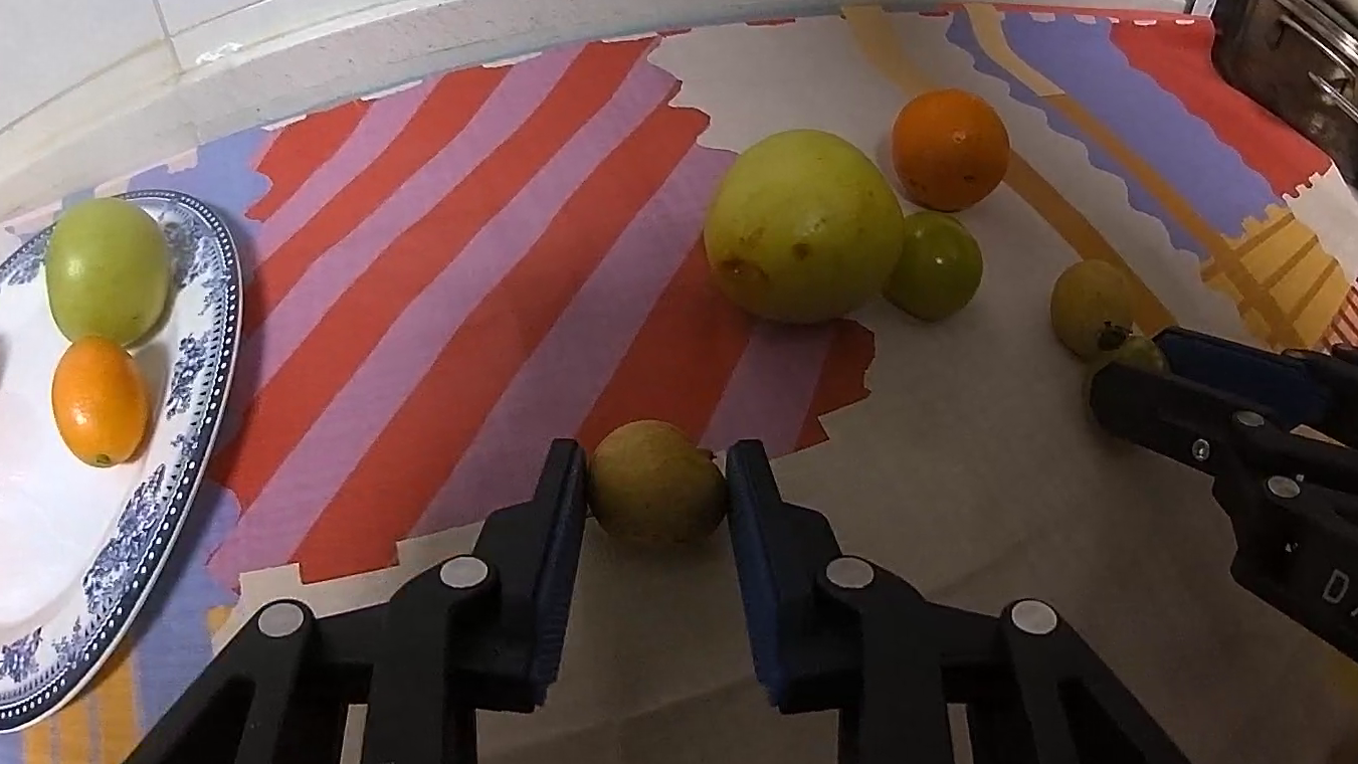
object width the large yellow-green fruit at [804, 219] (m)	0.05
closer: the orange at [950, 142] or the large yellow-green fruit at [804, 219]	large yellow-green fruit
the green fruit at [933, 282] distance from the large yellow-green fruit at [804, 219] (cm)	5
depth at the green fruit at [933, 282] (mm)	153
